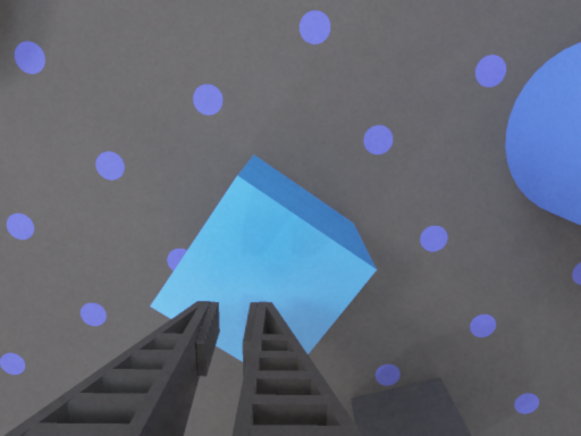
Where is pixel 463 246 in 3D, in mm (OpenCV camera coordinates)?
(80, 13, 192)

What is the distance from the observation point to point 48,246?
194 mm

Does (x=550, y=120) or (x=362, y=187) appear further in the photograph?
(x=362, y=187)

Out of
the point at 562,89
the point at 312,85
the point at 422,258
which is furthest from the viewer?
the point at 422,258

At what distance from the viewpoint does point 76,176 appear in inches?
7.29

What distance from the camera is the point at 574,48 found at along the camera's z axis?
6.39 inches

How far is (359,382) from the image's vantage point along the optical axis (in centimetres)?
21.2

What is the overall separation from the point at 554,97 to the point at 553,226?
0.07m

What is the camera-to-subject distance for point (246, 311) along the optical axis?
14.1 cm

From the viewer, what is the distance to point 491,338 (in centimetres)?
20.5

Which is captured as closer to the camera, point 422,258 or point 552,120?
point 552,120

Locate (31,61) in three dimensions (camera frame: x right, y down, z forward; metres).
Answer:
(-0.108, -0.065, 0.172)

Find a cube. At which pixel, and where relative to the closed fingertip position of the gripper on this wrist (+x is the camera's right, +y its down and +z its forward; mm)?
(270, 259), offset (10, -15, 15)

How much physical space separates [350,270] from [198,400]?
13.0 cm

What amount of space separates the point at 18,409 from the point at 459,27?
0.28 m

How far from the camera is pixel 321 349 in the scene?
0.21m

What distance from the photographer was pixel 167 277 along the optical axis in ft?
0.65

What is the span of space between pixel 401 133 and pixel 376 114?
1.4 cm
